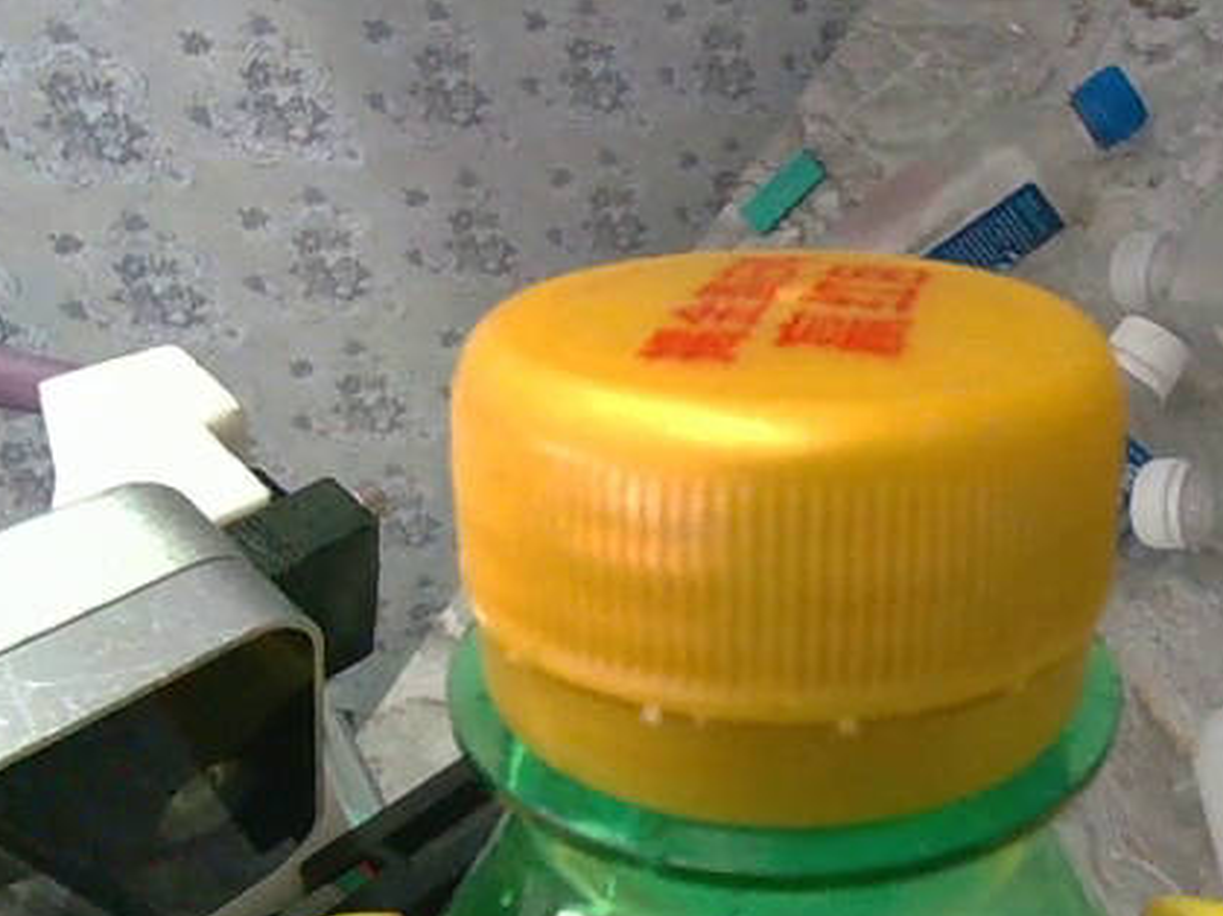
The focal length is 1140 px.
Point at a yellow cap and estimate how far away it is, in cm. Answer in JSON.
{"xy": [792, 497], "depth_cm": 5.6}
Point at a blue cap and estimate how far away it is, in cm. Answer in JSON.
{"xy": [1110, 103], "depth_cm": 48.3}
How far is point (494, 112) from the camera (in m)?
0.634
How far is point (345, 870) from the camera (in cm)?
15.0
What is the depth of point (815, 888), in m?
0.064
